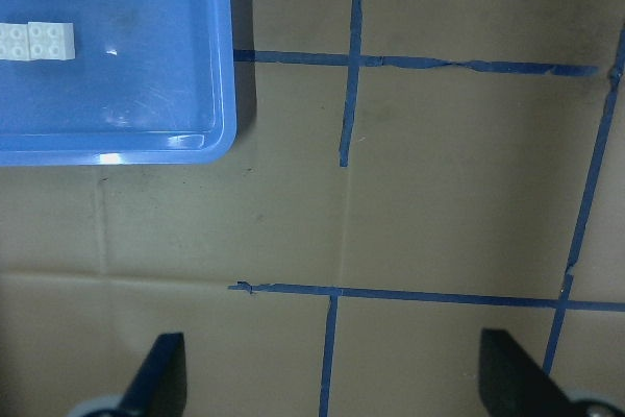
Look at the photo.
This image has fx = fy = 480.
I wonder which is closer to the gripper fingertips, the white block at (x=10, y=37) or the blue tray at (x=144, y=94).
the blue tray
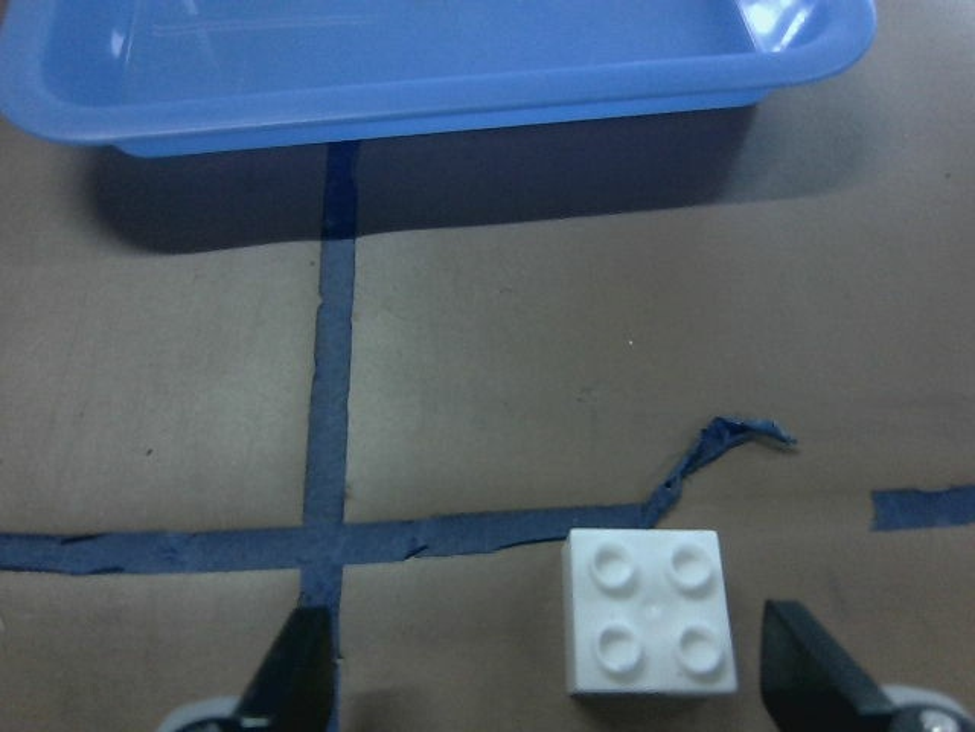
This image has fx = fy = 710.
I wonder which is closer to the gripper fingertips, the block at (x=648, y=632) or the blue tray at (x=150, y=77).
the block
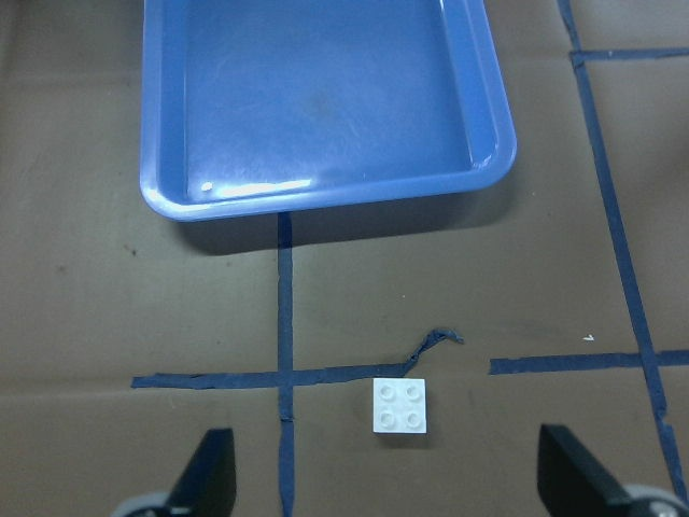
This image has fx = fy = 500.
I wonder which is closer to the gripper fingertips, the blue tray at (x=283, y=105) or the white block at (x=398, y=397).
the white block
